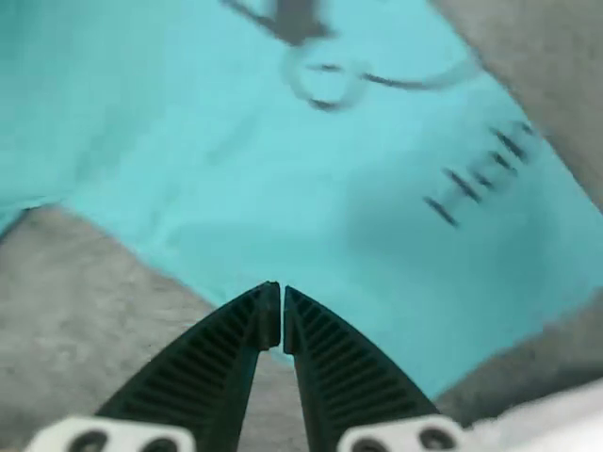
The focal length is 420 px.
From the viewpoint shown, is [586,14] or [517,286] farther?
[517,286]

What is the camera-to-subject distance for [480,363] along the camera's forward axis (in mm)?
214

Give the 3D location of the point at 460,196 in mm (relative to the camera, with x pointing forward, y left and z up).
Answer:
(187, -66, 13)

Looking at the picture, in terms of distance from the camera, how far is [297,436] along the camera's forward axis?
8.66 inches

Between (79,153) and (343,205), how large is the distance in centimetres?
11.0

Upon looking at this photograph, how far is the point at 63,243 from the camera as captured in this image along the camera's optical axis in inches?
7.14

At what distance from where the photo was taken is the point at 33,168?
0.171 m

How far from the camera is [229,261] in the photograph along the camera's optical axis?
18.9cm

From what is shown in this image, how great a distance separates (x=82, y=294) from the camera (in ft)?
0.619

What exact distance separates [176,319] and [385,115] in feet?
0.426

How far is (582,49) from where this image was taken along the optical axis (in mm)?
173

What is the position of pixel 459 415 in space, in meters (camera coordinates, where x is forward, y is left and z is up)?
(0.223, -0.078, -0.099)

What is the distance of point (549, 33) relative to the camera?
0.170 meters

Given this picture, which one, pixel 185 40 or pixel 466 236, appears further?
pixel 466 236

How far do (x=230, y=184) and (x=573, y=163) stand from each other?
0.149 m

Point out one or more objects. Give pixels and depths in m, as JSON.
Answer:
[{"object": "teal shirt", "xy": [283, 160], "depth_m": 0.177}]

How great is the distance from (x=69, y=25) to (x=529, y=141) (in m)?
0.189

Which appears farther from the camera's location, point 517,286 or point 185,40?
point 517,286
